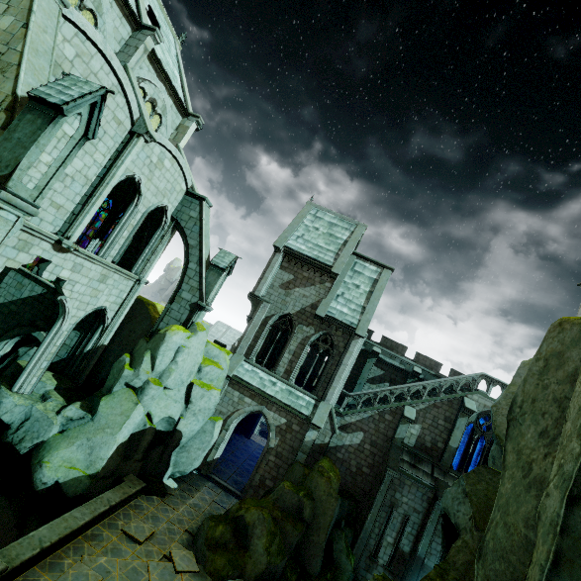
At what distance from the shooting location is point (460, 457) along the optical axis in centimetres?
2523

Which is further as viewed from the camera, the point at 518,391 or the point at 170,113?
the point at 170,113

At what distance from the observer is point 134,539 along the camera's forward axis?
42.4 feet

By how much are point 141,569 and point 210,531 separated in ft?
10.4

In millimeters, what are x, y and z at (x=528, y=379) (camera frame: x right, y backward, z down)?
(4285, -5656, 1602)

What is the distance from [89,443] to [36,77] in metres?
14.1

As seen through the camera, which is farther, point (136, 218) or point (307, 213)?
point (307, 213)

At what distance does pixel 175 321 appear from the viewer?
18.2 metres

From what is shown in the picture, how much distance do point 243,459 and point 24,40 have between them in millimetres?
26848

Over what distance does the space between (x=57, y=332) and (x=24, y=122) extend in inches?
457

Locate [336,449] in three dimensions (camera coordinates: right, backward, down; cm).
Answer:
(308, -2128, 1066)

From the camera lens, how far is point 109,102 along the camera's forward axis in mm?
13327

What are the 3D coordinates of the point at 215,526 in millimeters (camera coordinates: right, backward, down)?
(-3364, -14434, 10596)

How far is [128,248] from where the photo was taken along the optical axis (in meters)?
20.0

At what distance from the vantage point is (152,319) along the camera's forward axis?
779 inches

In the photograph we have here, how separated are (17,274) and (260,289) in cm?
1552

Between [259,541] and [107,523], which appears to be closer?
[107,523]

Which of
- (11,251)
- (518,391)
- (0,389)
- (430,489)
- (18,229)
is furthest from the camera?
(430,489)

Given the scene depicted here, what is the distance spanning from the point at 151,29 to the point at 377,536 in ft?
101

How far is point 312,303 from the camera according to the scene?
76.2 feet

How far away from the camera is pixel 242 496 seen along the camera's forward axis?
20.0 meters

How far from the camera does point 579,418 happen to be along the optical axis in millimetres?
3709

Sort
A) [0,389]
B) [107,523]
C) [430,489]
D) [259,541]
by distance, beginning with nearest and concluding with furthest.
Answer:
[107,523]
[259,541]
[0,389]
[430,489]
